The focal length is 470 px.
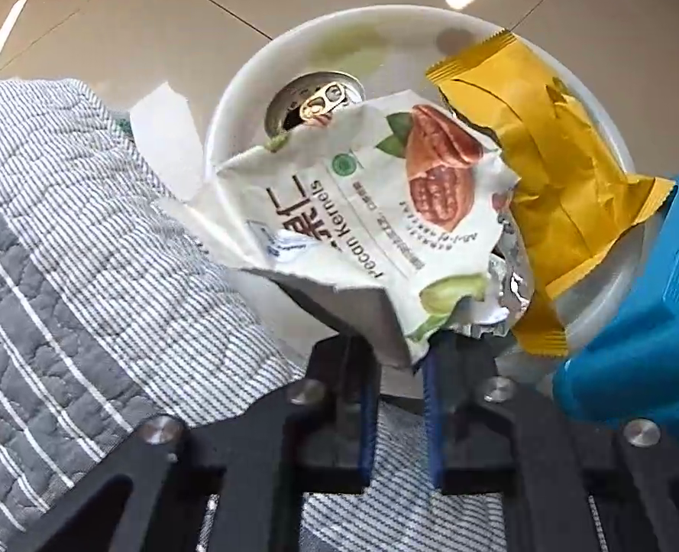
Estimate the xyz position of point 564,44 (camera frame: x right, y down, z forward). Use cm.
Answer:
(35.7, -36.2, 62.2)

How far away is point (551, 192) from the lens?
0.546 ft

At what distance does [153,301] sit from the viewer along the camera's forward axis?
0.631ft

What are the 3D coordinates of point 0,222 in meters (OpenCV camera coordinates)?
(-0.180, -0.017, 0.200)

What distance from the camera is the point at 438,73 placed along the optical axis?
0.664 feet

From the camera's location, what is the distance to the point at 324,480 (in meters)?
0.07

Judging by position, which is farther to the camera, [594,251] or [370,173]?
[594,251]

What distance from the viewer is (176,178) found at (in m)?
0.53

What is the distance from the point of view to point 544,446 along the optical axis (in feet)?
0.22

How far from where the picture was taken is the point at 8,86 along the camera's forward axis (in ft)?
0.79

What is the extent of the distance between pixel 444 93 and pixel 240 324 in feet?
0.44

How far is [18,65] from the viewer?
590 millimetres

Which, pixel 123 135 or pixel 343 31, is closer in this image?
pixel 343 31

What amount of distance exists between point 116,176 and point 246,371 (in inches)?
5.23

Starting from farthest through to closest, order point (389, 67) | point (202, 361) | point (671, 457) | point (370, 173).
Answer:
point (389, 67), point (202, 361), point (370, 173), point (671, 457)

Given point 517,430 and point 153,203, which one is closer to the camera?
point 517,430

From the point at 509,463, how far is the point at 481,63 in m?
0.18

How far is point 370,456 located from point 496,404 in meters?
0.02

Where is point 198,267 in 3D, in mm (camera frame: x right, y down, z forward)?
(-67, -2, 216)

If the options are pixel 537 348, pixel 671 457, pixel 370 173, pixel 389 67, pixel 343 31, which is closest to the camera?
pixel 671 457

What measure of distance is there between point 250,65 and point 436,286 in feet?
0.46

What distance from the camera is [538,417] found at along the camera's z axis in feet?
0.24

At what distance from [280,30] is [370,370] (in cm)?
64.0
